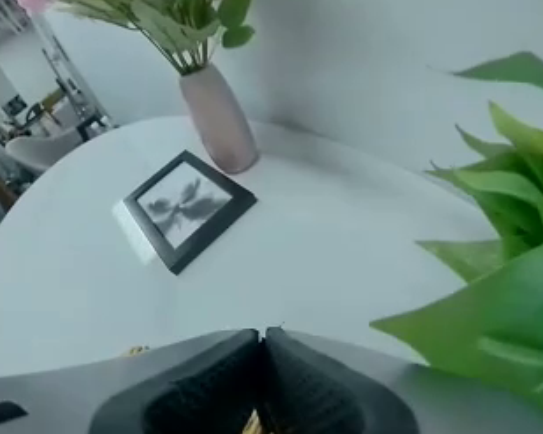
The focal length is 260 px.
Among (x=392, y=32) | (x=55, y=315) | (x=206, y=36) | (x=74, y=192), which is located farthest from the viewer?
(x=74, y=192)

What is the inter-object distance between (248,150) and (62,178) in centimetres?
46.0

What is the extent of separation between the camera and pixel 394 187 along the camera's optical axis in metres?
0.260

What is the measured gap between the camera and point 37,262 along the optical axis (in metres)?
0.336

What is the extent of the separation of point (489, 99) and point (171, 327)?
0.323 meters

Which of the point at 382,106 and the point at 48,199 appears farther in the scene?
the point at 48,199

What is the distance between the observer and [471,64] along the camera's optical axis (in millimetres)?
144

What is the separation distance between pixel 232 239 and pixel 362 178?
153 millimetres

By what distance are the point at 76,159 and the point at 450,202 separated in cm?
69.6

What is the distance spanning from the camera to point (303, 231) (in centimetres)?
25.8

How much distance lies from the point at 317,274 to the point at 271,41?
0.817 feet

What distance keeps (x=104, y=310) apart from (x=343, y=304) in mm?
248

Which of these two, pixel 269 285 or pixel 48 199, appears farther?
pixel 48 199

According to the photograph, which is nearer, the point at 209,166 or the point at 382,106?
the point at 382,106

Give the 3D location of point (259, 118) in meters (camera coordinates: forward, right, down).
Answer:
(0.390, -0.018, -0.151)

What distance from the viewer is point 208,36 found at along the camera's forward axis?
19.9 centimetres

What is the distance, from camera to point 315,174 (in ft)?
0.978

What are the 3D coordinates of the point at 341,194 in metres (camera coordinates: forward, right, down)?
(0.272, 0.073, -0.023)

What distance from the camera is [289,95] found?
0.307 m

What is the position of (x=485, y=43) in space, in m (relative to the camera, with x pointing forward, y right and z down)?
(0.127, 0.143, -0.111)

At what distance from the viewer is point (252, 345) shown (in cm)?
10.2

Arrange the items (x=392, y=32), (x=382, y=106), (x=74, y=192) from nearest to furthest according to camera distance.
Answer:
(x=392, y=32)
(x=382, y=106)
(x=74, y=192)

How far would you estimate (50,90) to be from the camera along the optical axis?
145.32 inches
